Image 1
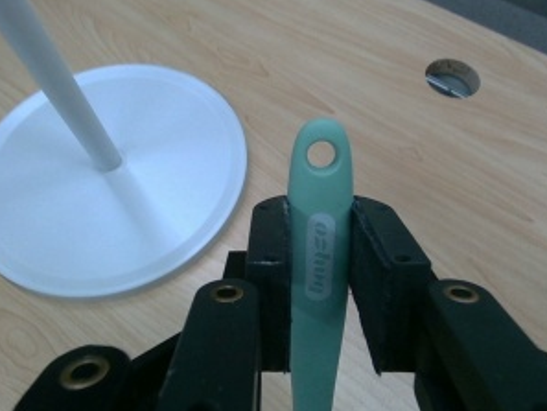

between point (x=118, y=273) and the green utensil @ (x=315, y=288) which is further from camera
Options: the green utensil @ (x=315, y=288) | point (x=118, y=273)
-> point (x=118, y=273)
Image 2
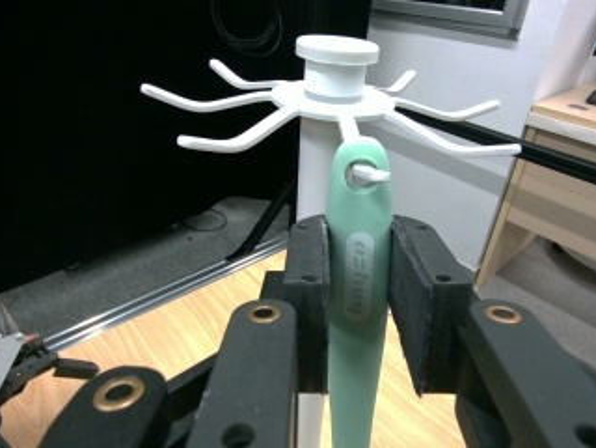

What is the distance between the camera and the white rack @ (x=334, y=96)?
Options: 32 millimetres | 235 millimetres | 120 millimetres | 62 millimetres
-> 120 millimetres
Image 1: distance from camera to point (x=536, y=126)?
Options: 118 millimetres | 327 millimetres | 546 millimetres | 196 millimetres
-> 327 millimetres
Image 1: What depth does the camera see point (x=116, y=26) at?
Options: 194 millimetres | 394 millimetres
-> 394 millimetres
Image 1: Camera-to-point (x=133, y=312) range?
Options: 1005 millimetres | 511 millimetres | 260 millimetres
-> 260 millimetres
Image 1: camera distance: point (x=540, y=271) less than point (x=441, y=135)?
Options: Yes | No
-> Yes
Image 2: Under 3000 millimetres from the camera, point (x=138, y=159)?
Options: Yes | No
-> Yes
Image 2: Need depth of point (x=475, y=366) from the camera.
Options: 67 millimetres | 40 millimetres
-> 67 millimetres
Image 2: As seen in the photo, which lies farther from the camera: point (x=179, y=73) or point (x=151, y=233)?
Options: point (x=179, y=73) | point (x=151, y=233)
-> point (x=151, y=233)
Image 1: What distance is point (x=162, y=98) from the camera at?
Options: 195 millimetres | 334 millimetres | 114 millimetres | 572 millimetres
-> 334 millimetres
